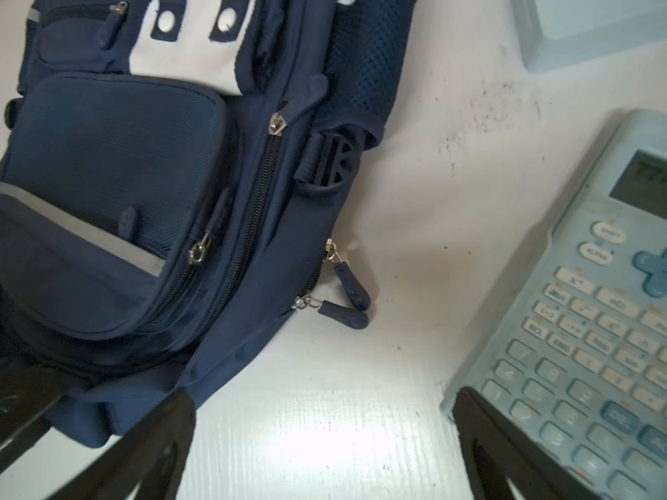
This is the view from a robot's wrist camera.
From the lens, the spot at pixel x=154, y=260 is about 0.158 metres away.
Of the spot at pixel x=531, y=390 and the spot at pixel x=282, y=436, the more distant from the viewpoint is the spot at pixel x=282, y=436.
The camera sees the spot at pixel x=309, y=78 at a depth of 0.148 metres.
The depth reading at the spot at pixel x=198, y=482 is 0.194 metres.
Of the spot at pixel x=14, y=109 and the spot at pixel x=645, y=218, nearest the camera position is the spot at pixel x=645, y=218.
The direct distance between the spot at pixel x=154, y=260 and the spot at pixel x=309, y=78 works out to 0.129 metres.
